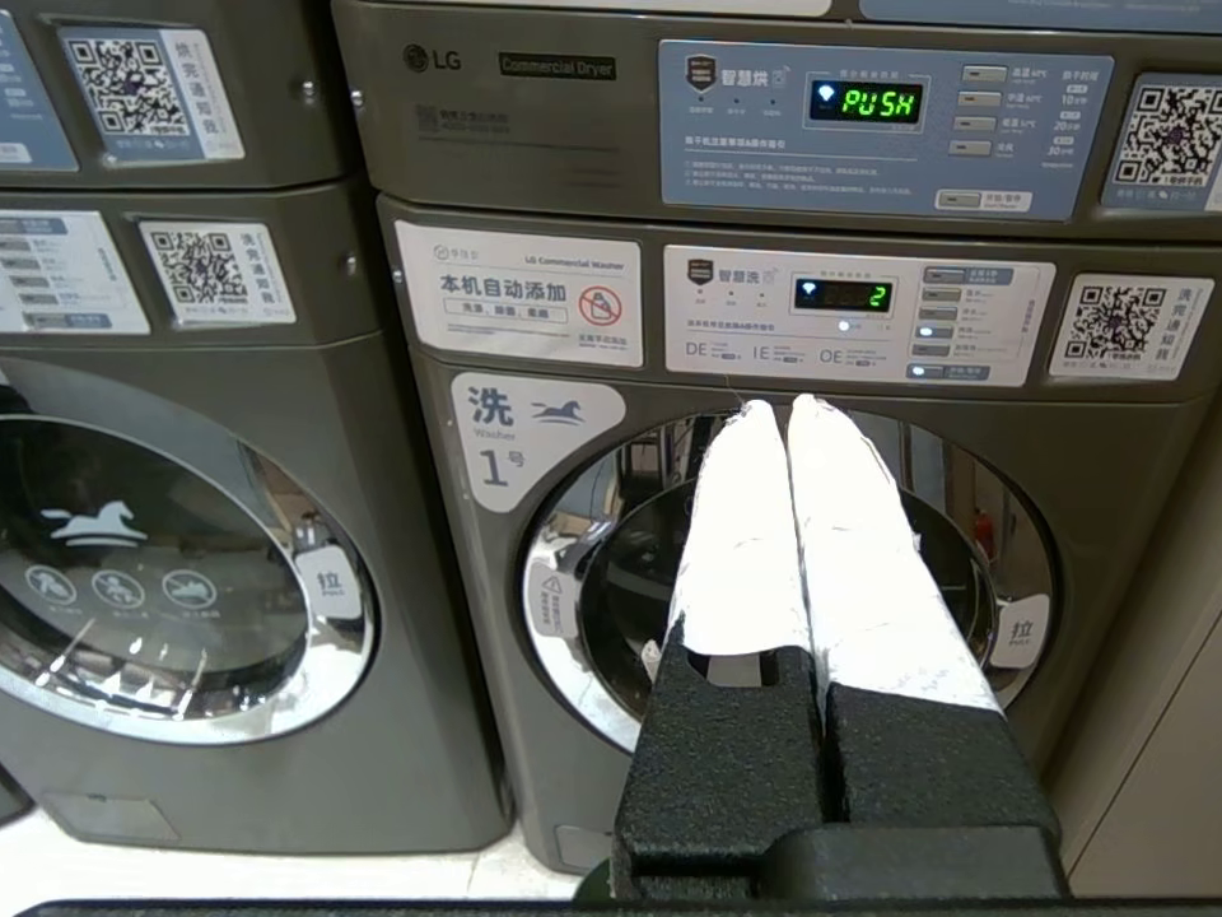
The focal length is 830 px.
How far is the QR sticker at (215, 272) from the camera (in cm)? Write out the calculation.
Actual size ~ 9.7 cm
Opposite edges: (159, 273), (282, 271)
Size in pixels = sqrt((282 - 159)**2 + (273 - 271)**2) = 123 px
Distance from the camera = focal length * actual size / size in pixels = 830 * 9.7 / 123 = 65.5 cm
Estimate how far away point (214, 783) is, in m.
1.09
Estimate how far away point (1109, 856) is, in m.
1.07
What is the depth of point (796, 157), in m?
0.55
